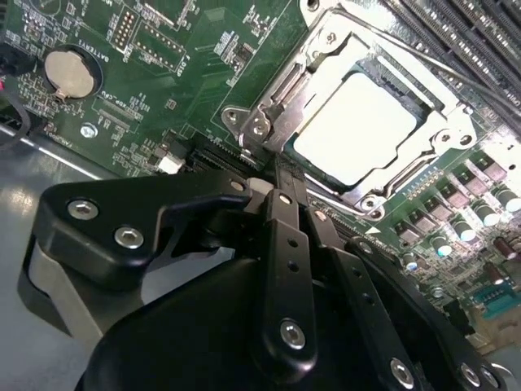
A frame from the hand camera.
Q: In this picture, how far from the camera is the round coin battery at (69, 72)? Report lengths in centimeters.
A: The depth is 13.4 cm.
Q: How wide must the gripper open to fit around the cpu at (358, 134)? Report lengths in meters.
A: It's about 0.044 m across.
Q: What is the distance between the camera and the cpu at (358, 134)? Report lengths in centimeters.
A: Estimated at 14.4 cm.
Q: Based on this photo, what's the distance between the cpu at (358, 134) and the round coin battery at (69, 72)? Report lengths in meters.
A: It's about 0.127 m.
